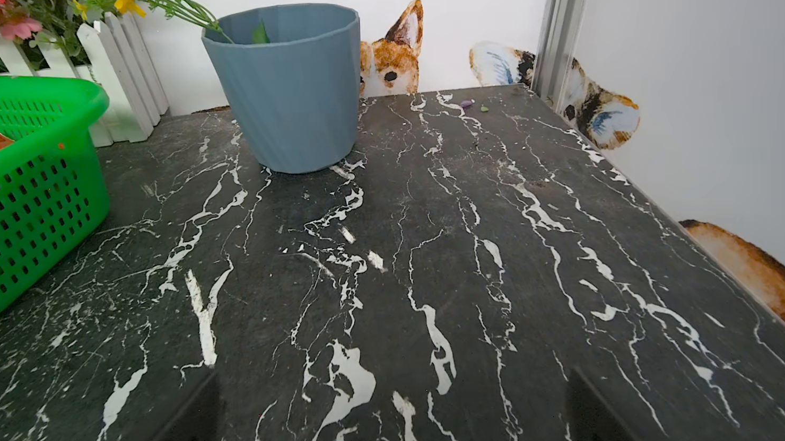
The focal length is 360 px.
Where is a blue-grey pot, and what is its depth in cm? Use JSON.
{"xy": [291, 80], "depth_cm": 28.1}
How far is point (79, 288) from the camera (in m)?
0.251
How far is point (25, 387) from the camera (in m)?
0.199
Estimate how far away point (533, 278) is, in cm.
24.5
